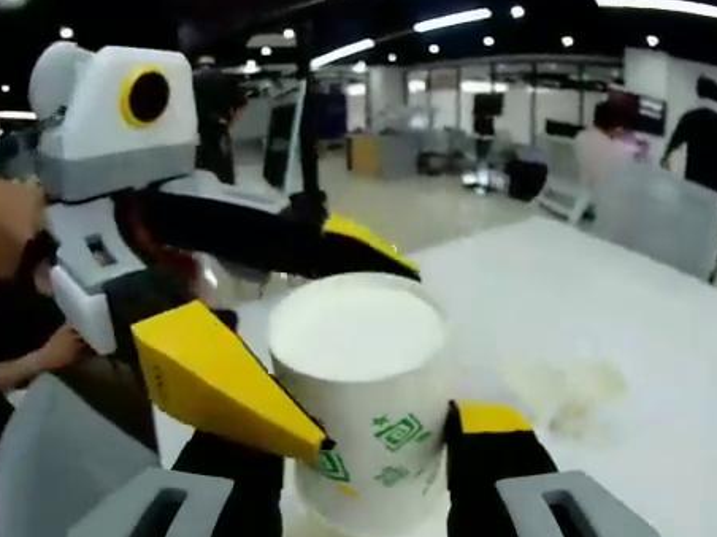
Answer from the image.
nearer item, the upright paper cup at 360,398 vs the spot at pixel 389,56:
upright paper cup at 360,398
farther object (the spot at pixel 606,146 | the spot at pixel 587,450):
spot at pixel 606,146
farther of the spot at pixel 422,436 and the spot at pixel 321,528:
spot at pixel 321,528
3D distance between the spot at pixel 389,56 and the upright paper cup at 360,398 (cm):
654.7
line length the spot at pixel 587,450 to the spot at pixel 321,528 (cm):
30.6
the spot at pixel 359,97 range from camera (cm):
549.0
